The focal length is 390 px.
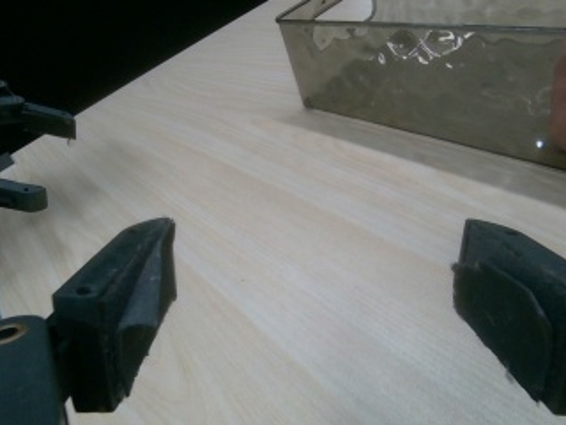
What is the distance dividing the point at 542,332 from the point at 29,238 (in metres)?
0.366

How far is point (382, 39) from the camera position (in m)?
0.231

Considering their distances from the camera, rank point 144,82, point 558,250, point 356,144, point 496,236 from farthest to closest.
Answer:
point 144,82 → point 356,144 → point 558,250 → point 496,236

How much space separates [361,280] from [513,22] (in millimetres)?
270

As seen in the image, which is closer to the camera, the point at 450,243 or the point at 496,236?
the point at 496,236

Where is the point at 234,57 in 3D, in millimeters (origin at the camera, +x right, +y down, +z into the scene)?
(-62, -198, 489)

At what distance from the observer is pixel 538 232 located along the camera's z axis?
0.617 feet

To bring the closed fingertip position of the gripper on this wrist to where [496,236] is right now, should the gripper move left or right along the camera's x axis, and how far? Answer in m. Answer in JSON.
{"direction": "right", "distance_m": 0.039}

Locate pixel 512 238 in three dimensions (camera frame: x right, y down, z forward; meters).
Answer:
(0.049, 0.006, 0.083)

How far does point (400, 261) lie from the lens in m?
0.200

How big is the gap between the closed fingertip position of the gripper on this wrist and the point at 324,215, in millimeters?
128

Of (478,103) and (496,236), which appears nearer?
(496,236)

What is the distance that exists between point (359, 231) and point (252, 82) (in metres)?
0.257

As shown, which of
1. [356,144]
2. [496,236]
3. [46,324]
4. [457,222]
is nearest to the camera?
[46,324]

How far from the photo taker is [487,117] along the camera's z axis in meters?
0.217

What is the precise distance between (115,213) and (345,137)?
7.63 inches

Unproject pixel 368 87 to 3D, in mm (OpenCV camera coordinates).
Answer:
(60, -87, 268)

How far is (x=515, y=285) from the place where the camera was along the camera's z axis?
7.5 centimetres

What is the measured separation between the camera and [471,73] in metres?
0.206

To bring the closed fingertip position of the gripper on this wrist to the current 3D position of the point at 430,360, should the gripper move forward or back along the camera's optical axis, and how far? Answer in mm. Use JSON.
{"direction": "forward", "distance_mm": 48}

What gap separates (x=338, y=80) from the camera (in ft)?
0.931

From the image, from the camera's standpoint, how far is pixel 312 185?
26.4cm

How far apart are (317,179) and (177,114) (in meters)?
0.218

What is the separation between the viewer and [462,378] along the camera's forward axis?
15.3 cm

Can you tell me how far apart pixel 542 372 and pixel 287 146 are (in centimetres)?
25.5

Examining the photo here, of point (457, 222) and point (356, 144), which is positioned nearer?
point (457, 222)

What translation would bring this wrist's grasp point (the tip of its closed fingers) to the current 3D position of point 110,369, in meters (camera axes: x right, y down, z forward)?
(-0.038, 0.021, -0.046)
